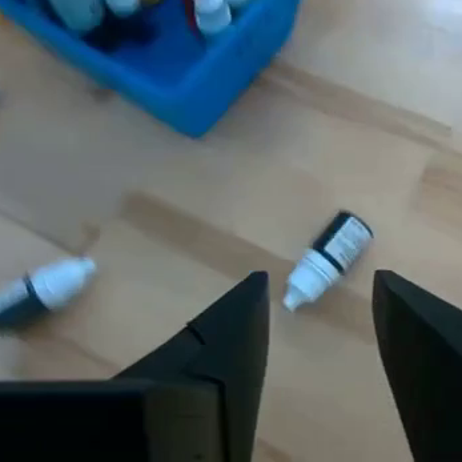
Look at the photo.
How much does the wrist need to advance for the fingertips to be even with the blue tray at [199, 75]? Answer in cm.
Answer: 8.5 cm along the approach axis.
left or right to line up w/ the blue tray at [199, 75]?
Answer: Left, no doubt.
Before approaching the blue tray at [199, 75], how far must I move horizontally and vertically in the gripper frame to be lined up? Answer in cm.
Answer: Shift 4.6 cm to the left and 5.0 cm up.
